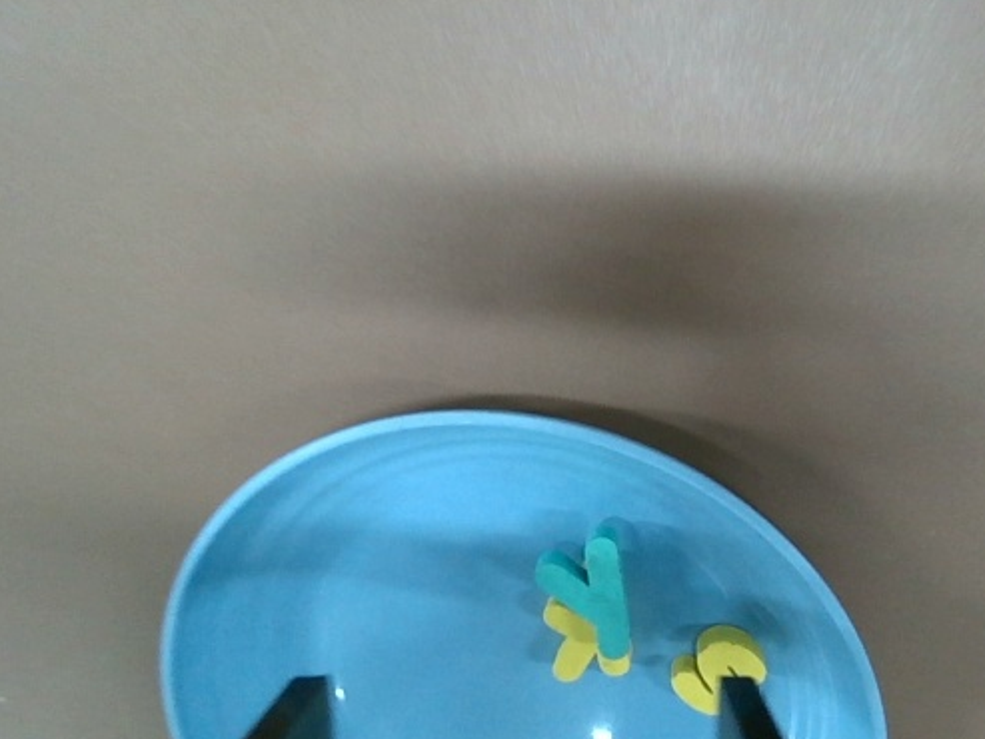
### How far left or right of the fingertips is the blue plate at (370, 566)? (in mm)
45 mm left.

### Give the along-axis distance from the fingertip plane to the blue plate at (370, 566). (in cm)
About 4.9 cm.

